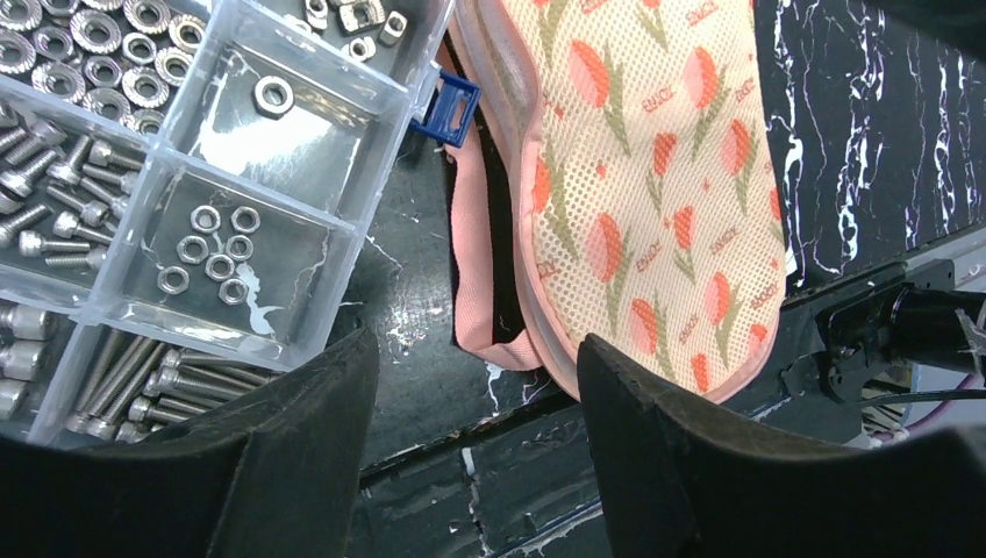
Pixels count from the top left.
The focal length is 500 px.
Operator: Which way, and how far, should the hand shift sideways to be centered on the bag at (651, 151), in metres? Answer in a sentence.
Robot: To line the gripper up with the bag at (651, 151), it needs to move 0.081 m to the right.
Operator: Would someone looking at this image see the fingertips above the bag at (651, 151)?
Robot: No.
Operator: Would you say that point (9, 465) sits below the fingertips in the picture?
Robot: Yes.
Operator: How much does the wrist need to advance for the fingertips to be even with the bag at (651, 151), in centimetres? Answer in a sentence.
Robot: The fingertips would draw even with the bag at (651, 151) after a forward move of 11.7 cm.
